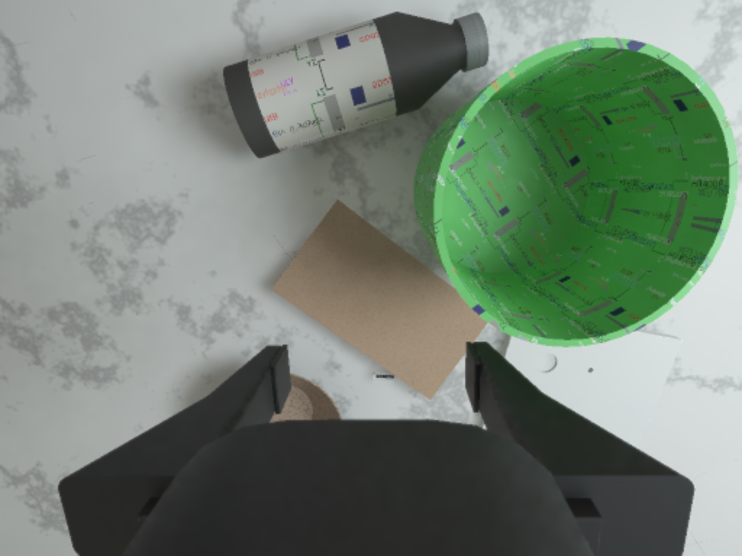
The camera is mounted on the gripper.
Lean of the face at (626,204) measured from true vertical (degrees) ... 3
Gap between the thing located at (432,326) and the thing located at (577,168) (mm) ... 13
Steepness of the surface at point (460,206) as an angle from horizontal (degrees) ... 0
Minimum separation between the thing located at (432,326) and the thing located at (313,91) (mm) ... 46
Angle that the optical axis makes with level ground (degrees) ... 75
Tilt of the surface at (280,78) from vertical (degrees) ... 74
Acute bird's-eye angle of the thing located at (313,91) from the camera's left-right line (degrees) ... 16
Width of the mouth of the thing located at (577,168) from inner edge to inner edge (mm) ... 132
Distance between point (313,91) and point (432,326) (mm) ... 186
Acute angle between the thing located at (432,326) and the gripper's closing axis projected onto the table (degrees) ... 40
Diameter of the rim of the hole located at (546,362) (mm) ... 17
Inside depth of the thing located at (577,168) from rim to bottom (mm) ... 115
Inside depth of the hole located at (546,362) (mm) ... 3
